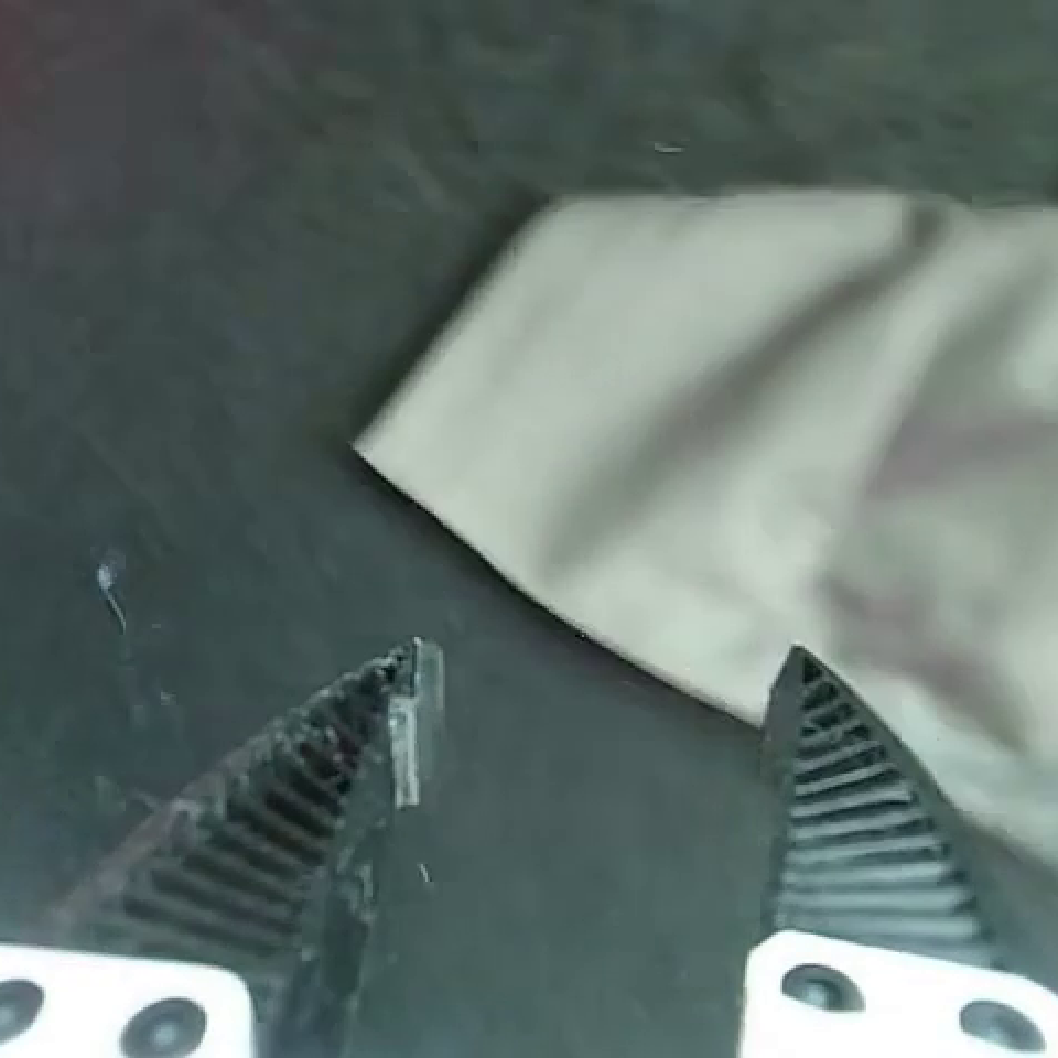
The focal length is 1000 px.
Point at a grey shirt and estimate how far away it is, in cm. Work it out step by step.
Location: (812, 422)
Opposite edges: (743, 718), (993, 207)
Size in pixels = √((993 - 743)² + (718 - 207)²) = 569 px
Real size ≈ 12.3 cm
Depth = focal length · real size / size in pixels = 1000 · 12.3 / 569 = 21.6 cm
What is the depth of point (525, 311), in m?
0.22
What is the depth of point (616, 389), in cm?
22.2
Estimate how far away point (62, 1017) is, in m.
0.07
